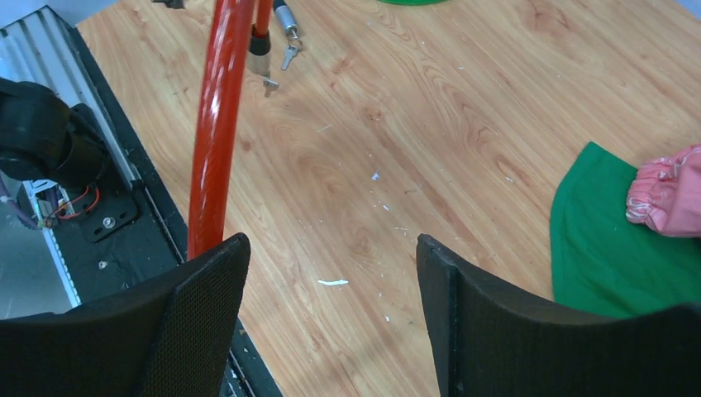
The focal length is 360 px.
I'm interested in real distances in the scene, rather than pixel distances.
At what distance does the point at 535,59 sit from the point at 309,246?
0.384m

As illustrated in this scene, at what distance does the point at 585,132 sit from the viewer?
0.435 metres

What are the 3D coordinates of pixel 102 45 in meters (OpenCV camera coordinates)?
(-0.371, -0.228, 0.532)

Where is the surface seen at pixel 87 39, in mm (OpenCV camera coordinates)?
(-398, -240, 538)

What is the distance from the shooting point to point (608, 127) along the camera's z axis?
1.426 feet

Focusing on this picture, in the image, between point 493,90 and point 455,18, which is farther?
point 455,18

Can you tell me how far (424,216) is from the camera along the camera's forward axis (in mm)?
419

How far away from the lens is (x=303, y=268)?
1.352 feet

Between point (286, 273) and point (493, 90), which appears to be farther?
point (493, 90)

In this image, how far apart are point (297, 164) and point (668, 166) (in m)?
0.412

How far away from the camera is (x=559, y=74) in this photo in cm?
46.1

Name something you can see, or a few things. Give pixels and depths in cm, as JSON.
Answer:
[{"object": "green cloth", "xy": [612, 249], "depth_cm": 38.6}, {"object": "pink garment", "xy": [670, 199], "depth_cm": 34.7}, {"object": "key", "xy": [288, 57], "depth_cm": 49.7}]

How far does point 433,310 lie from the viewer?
0.120m

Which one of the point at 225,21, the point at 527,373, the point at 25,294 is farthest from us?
the point at 25,294

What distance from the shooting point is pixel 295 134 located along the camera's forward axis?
0.464 m

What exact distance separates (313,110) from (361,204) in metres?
0.145

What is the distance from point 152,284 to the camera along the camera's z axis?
0.091m

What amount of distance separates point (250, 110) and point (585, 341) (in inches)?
18.98
